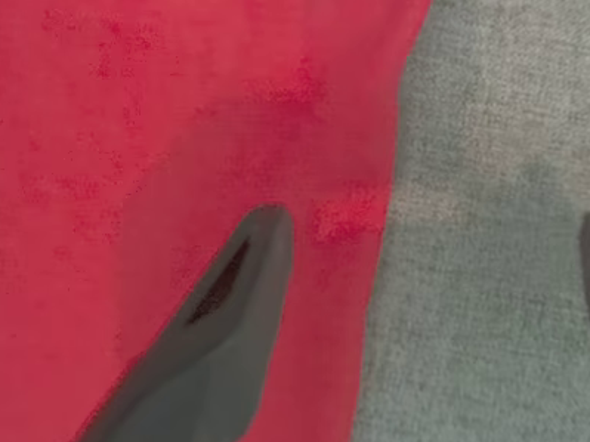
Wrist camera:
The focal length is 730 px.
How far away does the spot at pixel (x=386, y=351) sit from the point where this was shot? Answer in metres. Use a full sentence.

Along the camera's viewing axis, the spot at pixel (x=386, y=351) is 0.164 m out.

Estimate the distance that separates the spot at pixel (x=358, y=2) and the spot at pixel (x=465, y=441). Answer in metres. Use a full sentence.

In the real scene, the spot at pixel (x=358, y=2) and the spot at pixel (x=465, y=441) are separated by 0.101 m, point to point.

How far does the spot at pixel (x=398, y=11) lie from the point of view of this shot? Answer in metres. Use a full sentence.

The range from the camera to the spot at pixel (x=398, y=11) is 0.154 m.

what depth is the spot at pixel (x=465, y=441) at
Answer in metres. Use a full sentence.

The camera is separated from the spot at pixel (x=465, y=441) by 0.165 m.

